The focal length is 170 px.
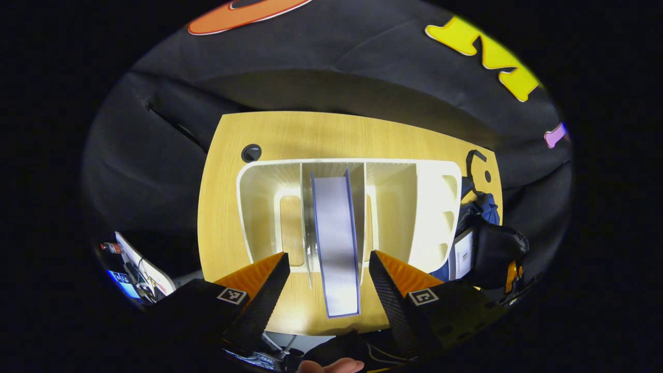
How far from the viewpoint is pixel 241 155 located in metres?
0.37

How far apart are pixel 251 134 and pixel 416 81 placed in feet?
1.39

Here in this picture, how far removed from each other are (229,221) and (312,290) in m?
0.28

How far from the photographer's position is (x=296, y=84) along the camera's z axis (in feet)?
0.96

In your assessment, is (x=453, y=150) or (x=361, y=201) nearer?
(x=361, y=201)

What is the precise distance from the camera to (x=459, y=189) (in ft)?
0.72

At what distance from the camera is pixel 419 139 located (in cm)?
43.8

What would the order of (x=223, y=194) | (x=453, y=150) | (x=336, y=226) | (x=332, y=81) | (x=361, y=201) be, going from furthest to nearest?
(x=453, y=150) > (x=223, y=194) > (x=332, y=81) > (x=361, y=201) > (x=336, y=226)

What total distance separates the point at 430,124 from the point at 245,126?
0.55m

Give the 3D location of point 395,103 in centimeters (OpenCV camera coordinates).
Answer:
(16.2, -24.0, 33.8)

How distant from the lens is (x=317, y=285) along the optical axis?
0.34 meters

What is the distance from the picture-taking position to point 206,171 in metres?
0.35

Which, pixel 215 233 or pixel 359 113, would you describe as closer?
pixel 215 233

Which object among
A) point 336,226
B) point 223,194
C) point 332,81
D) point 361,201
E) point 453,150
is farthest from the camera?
point 453,150

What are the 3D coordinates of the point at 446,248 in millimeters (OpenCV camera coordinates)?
(218, 130, 236)

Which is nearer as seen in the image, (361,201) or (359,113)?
(361,201)

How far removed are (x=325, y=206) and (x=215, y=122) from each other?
1.970 feet

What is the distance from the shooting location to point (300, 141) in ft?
1.29

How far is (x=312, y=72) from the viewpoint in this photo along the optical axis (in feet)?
0.82

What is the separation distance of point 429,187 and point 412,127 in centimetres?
32.5

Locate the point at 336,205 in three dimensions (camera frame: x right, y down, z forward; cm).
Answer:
(0.4, 1.6, 13.5)

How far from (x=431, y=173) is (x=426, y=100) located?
0.24 meters

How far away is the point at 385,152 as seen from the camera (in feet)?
1.36
